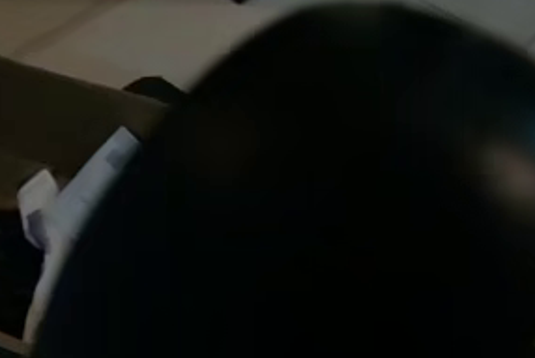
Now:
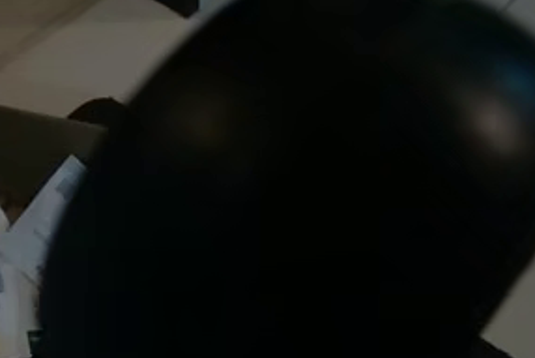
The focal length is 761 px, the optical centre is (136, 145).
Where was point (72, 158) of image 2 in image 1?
[123, 130]
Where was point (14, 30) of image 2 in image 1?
[68, 7]
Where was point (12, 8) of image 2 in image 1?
out of view
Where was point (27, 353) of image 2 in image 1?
hidden
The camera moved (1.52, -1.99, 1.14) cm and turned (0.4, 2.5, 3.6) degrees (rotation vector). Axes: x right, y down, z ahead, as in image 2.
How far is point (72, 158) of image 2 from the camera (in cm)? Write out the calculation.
In image 1: (123, 130)
Lens distortion: small
Corrected for the turn = (123, 130) rotated by (-0.4, -2.5, -3.6) degrees = (89, 137)
Disparity in y = 137 - 158 = -21 px
Pixels from centre = 137 - 145 = -8 px
Depth = (focal length · move down - pixels from centre · move ahead) / disparity = (761 · (-1.99) - (-8) · 1.14) / (-21) = (-1514.39 - (-9.12)) / (-21) = -1505.27 / (-21) = 71.7 cm
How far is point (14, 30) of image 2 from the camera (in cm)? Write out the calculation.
In image 1: (68, 7)
Lens distortion: small
Corrected for the turn = (68, 7) rotated by (-0.4, -2.5, -3.6) degrees = (26, 17)
Disparity in y = 17 - 30 = -13 px
Pixels from centre = 17 - 145 = -128 px
Depth = (focal length · move down - pixels from centre · move ahead) / disparity = (761 · (-1.99) - (-128) · 1.14) / (-13) = (-1514.39 - (-145.92)) / (-13) = -1368.47 / (-13) = 105.3 cm
